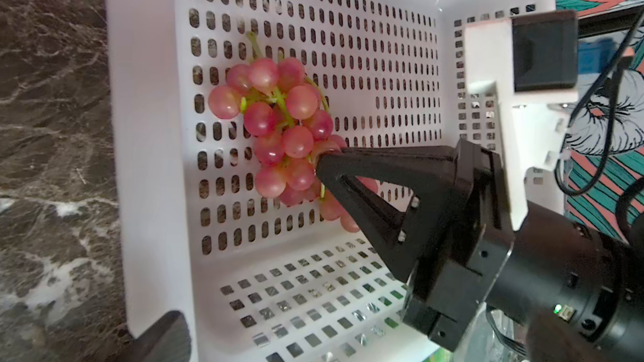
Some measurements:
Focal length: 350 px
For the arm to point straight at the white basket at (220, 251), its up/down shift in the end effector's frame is 71 millimeters down.
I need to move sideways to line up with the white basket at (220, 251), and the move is 83 millimeters to the left.
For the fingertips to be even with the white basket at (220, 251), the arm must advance 99 millimeters.
